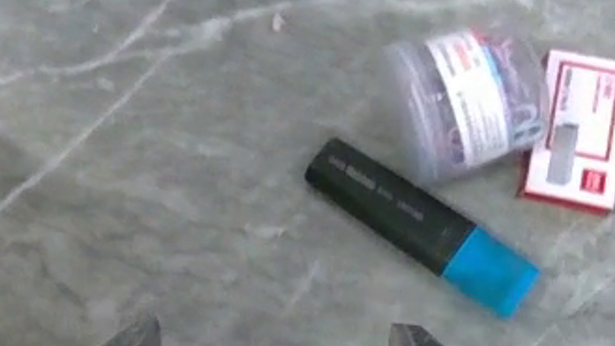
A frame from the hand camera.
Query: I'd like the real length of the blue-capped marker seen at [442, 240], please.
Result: 10.3cm
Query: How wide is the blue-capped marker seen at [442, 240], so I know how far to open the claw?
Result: 2.5cm
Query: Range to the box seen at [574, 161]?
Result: 34.2cm
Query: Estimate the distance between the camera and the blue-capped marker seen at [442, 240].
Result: 33.3cm
